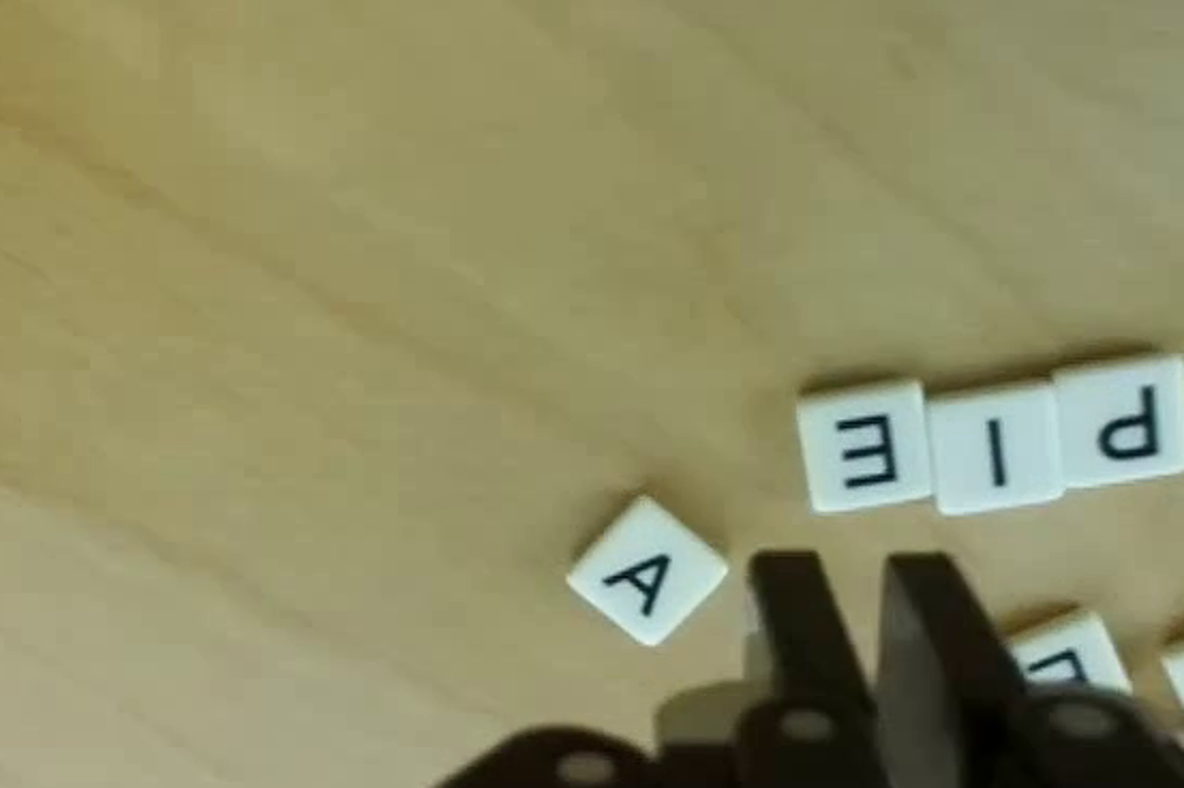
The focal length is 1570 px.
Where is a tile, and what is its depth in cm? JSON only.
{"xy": [1116, 395], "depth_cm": 23.1}
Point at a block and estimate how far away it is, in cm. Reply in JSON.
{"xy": [649, 570], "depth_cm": 24.7}
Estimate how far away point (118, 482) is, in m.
0.251
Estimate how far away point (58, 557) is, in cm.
25.7
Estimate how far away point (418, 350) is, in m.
0.239
